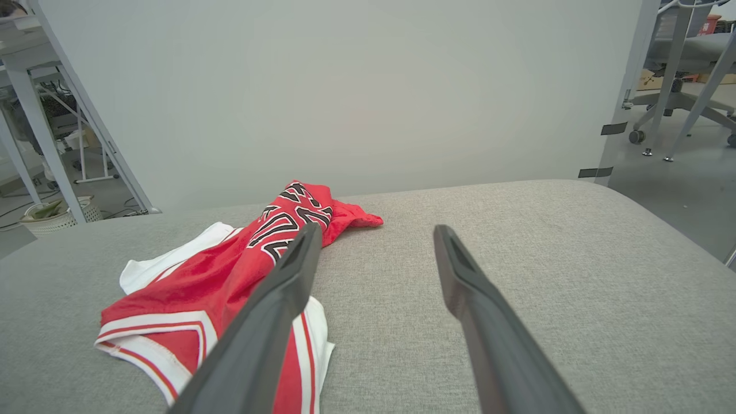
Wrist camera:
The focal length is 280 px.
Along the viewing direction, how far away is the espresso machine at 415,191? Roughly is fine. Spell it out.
no espresso machine visible
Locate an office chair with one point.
677,99
